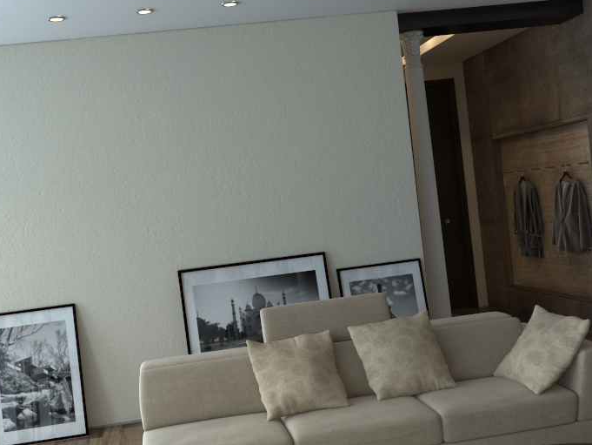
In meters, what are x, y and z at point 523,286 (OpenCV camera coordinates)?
(2.54, 0.72, 8.76)

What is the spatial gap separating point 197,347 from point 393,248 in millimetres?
1769

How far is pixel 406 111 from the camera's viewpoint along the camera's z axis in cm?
632

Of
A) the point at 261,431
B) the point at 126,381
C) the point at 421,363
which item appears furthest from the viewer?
the point at 126,381

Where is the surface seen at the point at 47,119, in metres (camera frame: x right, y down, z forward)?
(-1.90, -0.78, 5.80)

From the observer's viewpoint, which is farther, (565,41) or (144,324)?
(565,41)

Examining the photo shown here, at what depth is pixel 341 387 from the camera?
172 inches

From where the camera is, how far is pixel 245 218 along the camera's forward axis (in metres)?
6.09

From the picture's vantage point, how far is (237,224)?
6080 mm

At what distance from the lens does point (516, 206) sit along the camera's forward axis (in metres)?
8.62

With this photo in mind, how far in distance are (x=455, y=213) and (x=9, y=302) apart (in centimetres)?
569

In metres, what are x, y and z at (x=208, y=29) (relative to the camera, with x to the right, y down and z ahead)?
(-0.69, -1.51, 6.03)

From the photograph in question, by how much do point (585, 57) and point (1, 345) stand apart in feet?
18.0

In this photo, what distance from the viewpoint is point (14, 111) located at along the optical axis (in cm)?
576

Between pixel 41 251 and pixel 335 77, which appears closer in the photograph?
pixel 41 251

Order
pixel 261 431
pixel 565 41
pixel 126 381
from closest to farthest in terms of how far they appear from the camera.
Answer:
pixel 261 431
pixel 126 381
pixel 565 41

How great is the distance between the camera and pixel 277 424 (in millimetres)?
4151

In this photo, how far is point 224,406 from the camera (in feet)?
14.4

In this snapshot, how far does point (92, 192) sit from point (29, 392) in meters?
1.58

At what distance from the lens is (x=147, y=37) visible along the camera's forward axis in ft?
19.5

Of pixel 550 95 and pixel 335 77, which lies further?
pixel 550 95

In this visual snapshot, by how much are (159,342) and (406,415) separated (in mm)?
2511

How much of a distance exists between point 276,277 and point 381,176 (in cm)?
118
